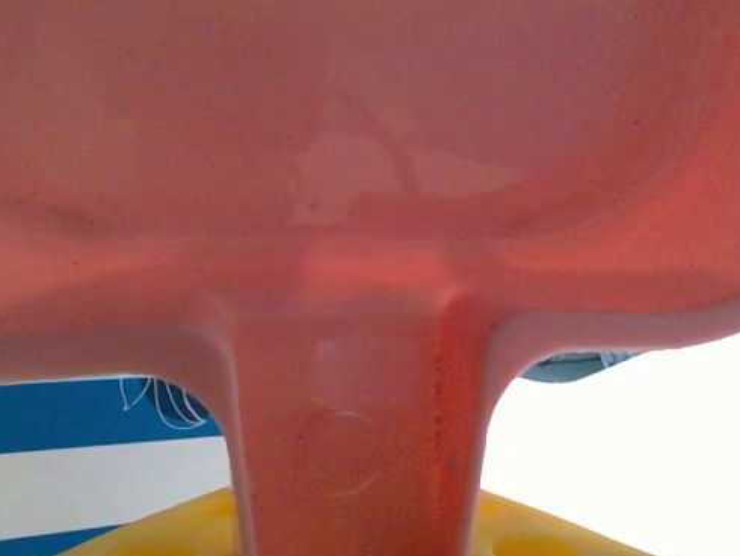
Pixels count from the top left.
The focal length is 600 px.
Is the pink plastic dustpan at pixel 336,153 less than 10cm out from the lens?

Yep

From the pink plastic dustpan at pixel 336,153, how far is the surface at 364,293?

About 2.6cm, straight-line.

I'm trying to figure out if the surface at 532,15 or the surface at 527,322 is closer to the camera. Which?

The surface at 527,322 is closer to the camera.

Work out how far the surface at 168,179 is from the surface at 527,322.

About 5.1cm, straight-line.

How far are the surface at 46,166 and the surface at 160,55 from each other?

roughly 2.2cm

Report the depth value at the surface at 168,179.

That's 8.0cm.

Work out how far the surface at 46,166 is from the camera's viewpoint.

Depth: 7.9cm.

